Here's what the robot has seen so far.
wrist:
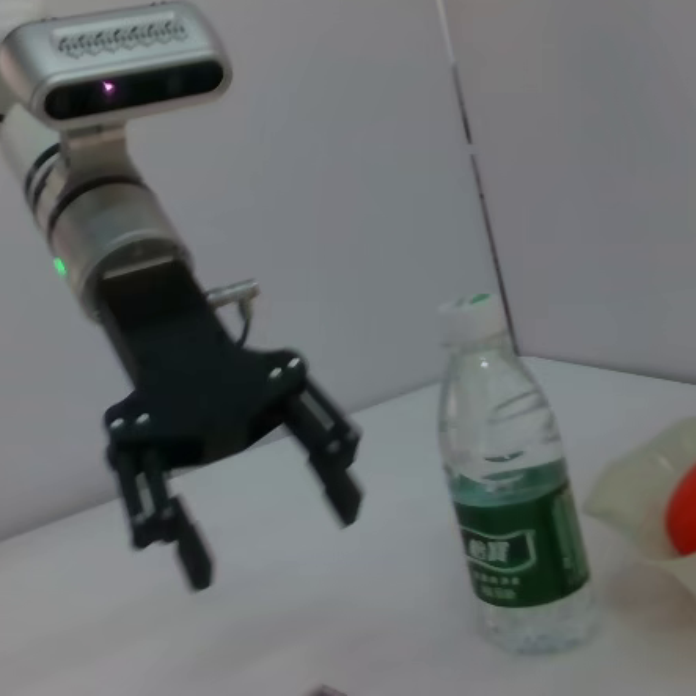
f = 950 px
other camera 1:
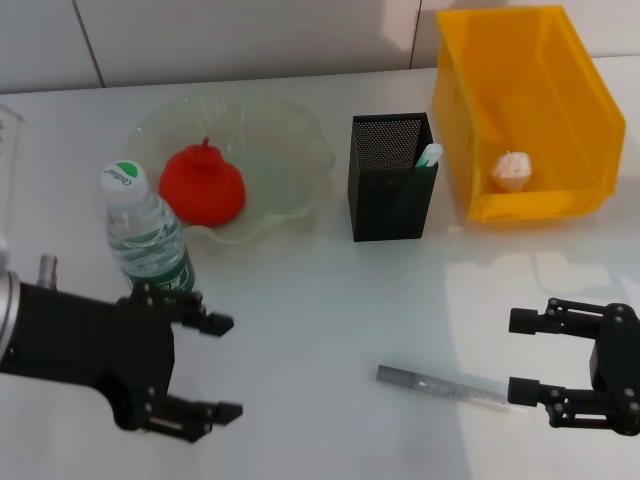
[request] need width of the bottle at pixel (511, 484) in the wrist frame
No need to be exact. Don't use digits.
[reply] Six centimetres
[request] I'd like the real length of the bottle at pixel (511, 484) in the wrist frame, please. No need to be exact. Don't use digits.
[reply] Eighteen centimetres
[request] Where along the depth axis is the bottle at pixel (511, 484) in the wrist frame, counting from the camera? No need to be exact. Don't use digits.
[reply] Forty-five centimetres
